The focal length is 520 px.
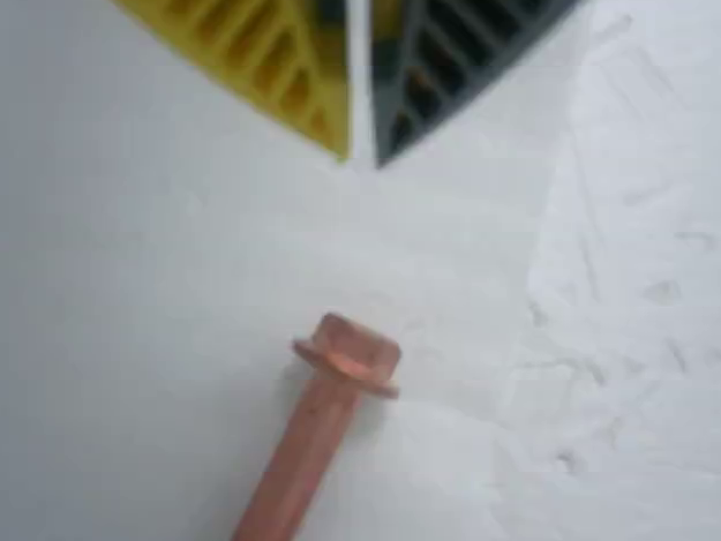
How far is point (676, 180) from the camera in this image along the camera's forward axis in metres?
0.21

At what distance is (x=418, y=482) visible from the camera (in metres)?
0.21

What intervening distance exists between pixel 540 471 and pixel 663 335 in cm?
7.2

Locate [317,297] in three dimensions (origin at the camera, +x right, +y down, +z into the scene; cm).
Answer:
(-1.8, 1.1, 22.1)

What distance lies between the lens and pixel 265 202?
0.740 feet

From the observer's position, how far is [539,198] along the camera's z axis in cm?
21.2

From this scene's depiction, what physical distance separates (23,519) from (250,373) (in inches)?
4.84

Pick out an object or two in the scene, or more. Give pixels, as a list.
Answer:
- bolt [320, 436]

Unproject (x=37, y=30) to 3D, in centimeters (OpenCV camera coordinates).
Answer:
(-15.1, -11.2, 24.2)

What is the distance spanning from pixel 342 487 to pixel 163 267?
0.12 meters

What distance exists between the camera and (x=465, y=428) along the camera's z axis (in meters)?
0.21

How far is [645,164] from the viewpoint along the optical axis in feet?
0.68

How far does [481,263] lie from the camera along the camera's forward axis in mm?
213

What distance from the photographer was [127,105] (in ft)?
0.77

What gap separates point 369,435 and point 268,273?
0.262 feet
